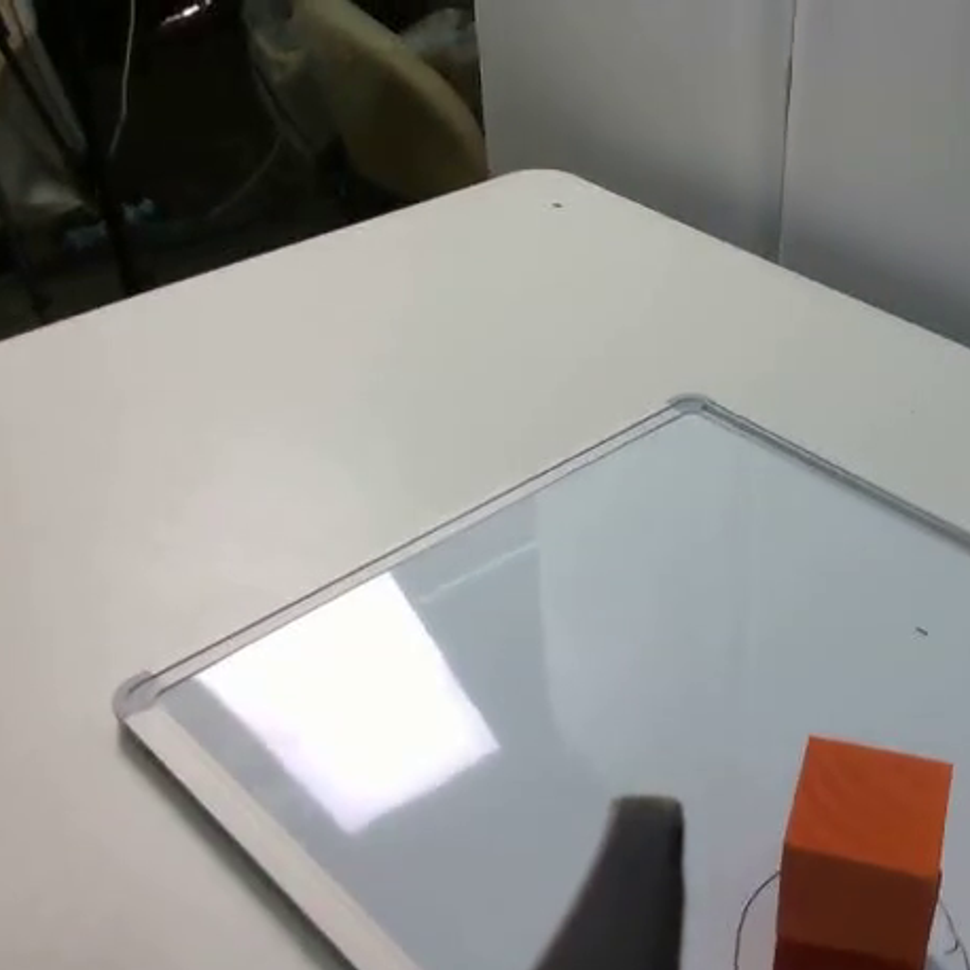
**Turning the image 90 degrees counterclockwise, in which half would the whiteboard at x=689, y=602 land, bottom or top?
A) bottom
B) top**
B)

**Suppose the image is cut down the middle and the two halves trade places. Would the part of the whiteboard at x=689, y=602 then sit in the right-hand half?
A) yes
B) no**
B)

